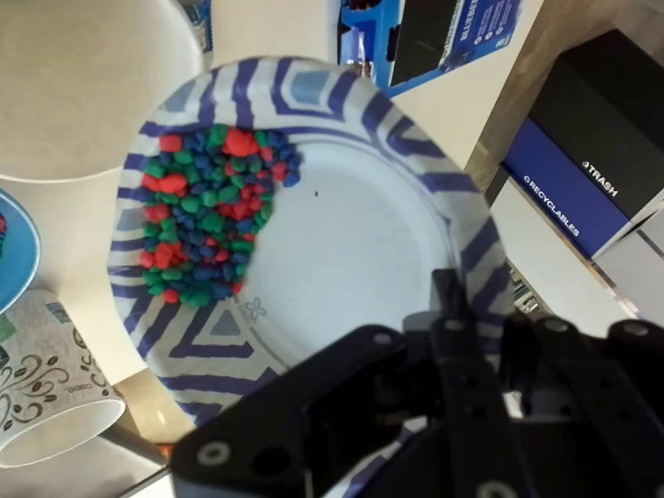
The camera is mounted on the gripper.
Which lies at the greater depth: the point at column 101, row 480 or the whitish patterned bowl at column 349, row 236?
The point at column 101, row 480 is the farther one.
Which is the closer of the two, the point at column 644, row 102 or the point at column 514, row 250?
That's the point at column 644, row 102.
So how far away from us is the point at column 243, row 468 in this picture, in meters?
It's roughly 0.08 m from the lens.
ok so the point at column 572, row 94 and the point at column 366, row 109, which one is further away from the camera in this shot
the point at column 572, row 94
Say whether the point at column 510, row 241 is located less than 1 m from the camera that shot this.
no
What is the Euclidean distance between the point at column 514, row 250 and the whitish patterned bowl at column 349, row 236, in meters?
~3.16 m
